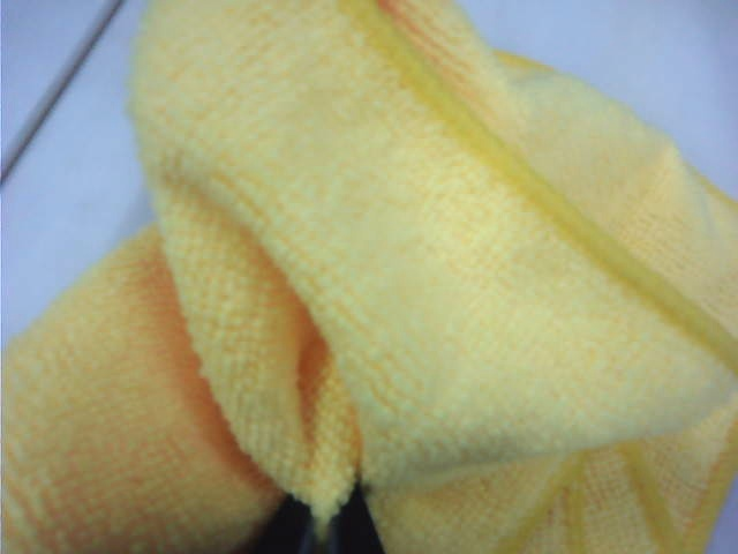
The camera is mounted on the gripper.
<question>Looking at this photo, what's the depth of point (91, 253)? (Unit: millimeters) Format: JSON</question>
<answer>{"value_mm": 127}</answer>
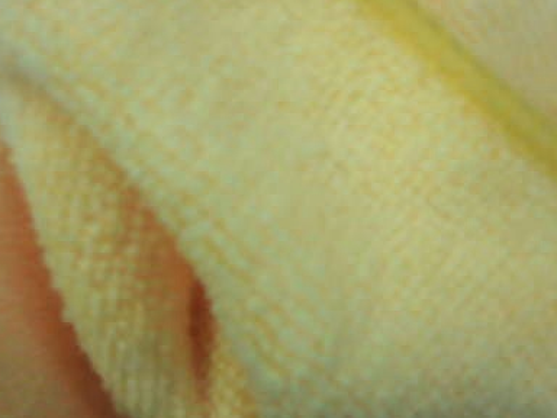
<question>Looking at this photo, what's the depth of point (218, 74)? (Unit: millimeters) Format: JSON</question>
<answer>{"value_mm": 96}</answer>
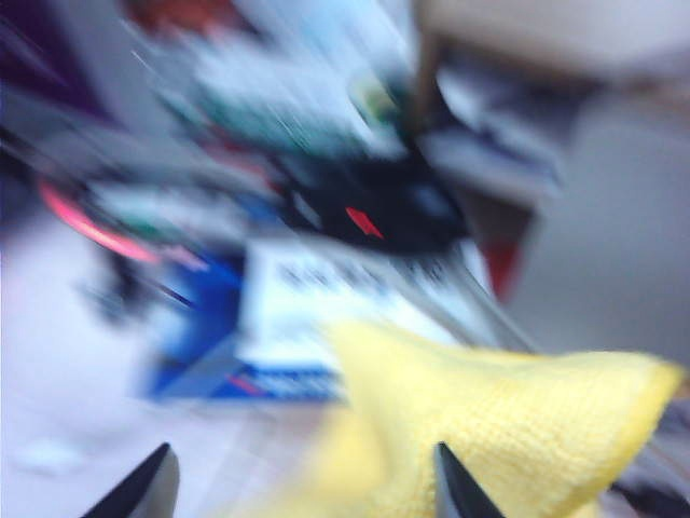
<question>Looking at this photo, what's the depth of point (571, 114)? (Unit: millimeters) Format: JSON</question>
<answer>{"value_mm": 232}</answer>
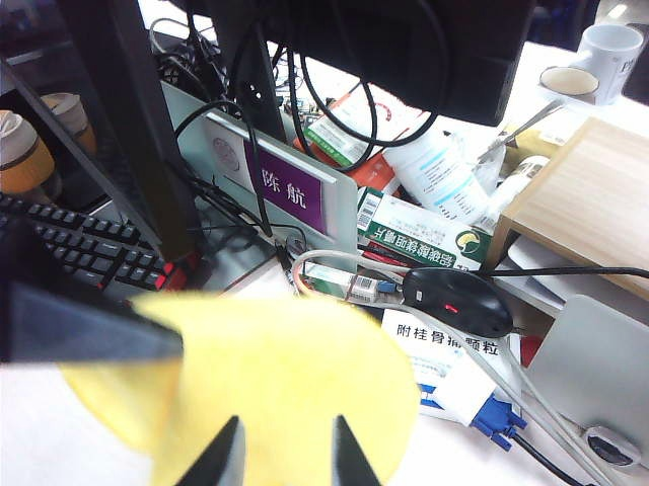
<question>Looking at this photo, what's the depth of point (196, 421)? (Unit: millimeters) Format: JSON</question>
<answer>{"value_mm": 182}</answer>
